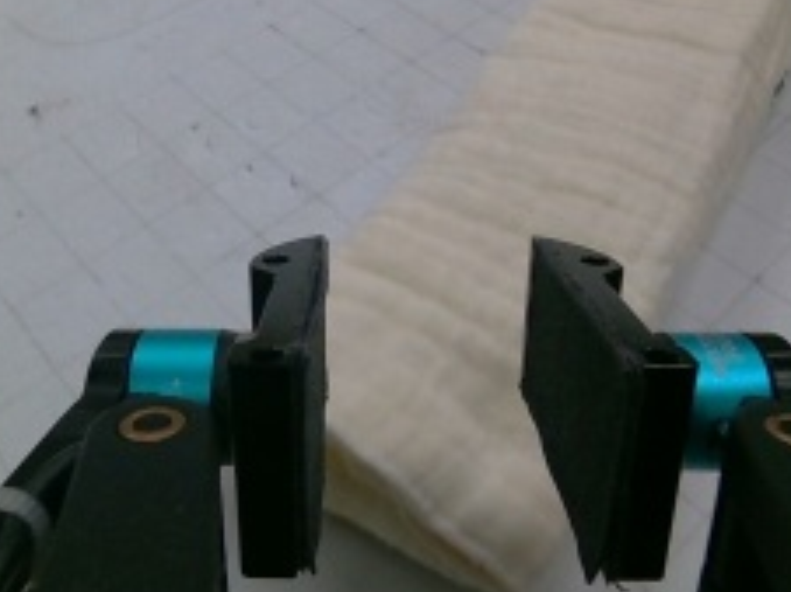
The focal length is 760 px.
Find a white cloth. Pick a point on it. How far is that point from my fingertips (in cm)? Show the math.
Where the fingertips would meet: at (418, 316), depth: about 11.4 cm
White cloth: at (593, 148), depth: about 19.1 cm
Ahead = object depth - fingertip depth = 19.1 - 11.4 = 7.7 cm
Right of the fingertips: about 5.1 cm
Down from the fingertips: about -3.7 cm
Distance = sqrt(ahead^2 + right^2 + down^2) = sqrt(7.7^2 + 5.1^2 + (-3.7)^2) = 9.9 cm
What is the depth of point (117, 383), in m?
0.08
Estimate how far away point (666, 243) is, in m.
0.17
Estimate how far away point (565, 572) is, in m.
0.14
